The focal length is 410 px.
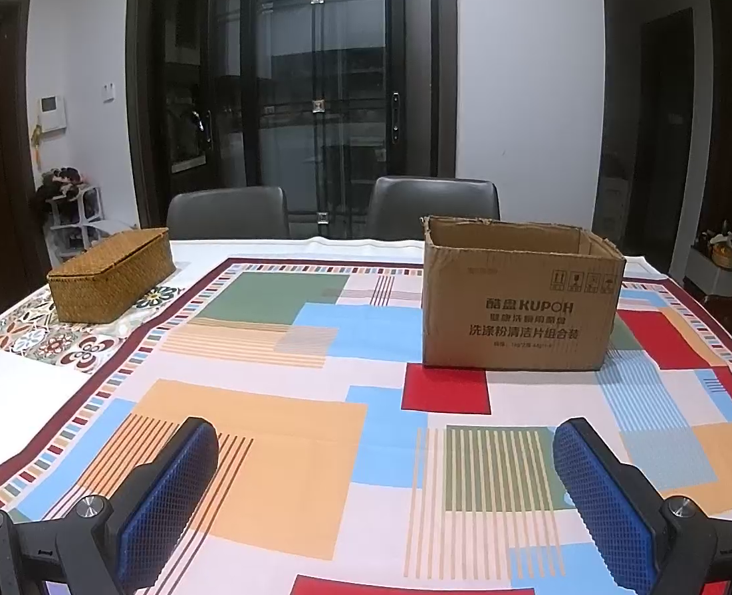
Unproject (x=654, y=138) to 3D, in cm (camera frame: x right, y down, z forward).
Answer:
(236.1, -133.5, 257.4)

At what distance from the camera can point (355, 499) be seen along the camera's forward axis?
31.4 cm

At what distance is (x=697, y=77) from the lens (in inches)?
68.93

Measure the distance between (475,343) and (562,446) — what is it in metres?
0.362

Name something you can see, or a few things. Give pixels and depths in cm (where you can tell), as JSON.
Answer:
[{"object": "bench", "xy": [12, 385]}, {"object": "open cardboard box", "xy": [520, 295], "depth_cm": 42.2}, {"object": "patchwork tablecloth", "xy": [284, 484], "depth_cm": 32.8}, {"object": "lidded wicker box", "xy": [112, 273], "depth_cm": 60.6}]

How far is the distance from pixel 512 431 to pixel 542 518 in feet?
0.356

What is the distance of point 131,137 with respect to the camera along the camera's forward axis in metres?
1.704

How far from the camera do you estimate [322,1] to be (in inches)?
55.06

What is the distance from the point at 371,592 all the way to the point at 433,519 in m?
0.082

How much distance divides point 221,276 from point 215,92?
1375 mm

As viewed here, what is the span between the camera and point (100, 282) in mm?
583

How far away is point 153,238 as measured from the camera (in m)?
0.731

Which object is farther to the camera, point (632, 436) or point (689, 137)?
point (689, 137)

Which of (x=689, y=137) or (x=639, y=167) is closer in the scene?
(x=689, y=137)

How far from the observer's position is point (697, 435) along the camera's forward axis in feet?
1.065

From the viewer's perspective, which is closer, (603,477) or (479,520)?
(603,477)

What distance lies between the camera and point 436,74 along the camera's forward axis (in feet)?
4.545

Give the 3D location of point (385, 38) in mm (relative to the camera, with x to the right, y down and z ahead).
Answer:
(68, -1047, 1413)
